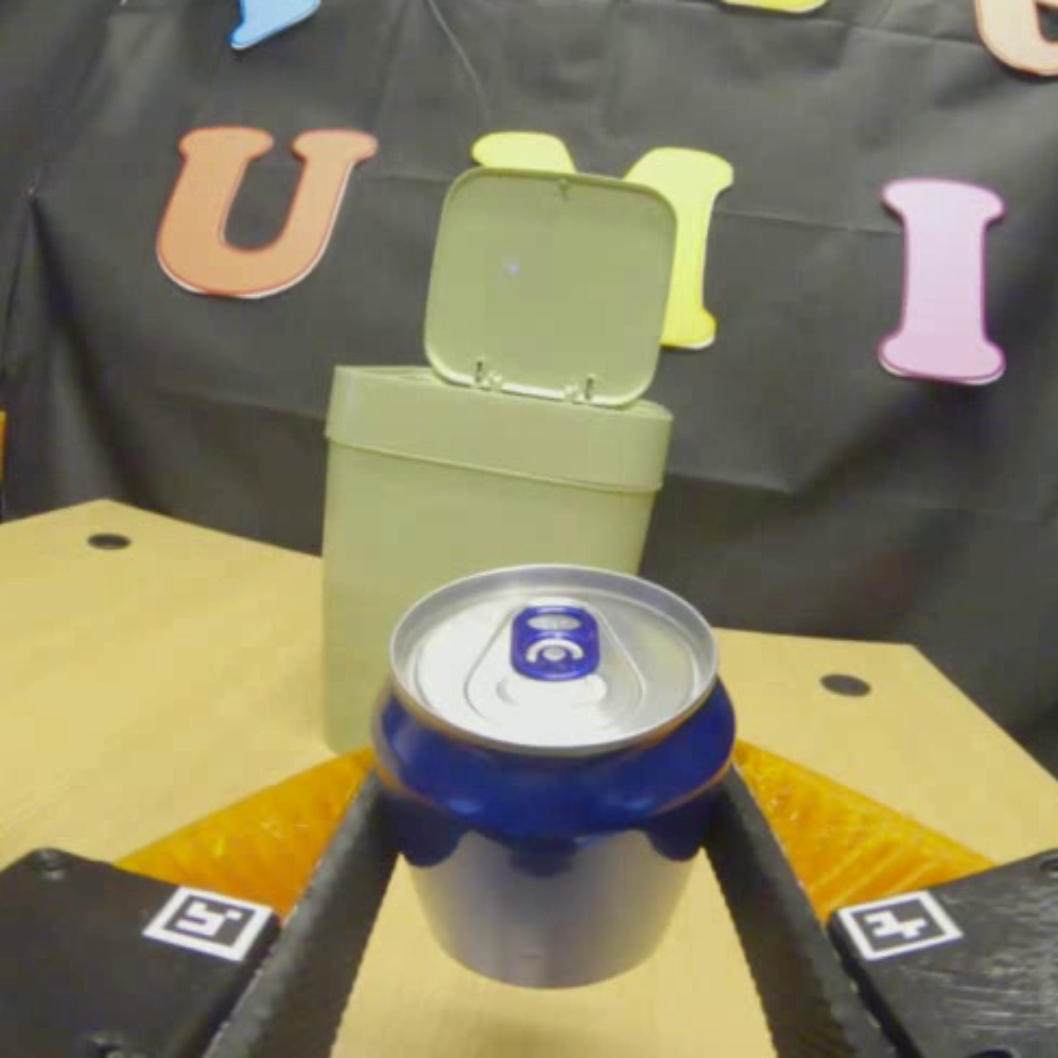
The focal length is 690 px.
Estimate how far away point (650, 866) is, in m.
0.096
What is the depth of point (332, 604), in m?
0.407
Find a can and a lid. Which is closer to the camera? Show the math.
Can: pixel (548, 721), depth ≈ 9.5 cm
Lid: pixel (548, 267), depth ≈ 54.7 cm
Compare the depths: 9.5 < 54.7
Closer: can
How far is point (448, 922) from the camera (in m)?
0.108
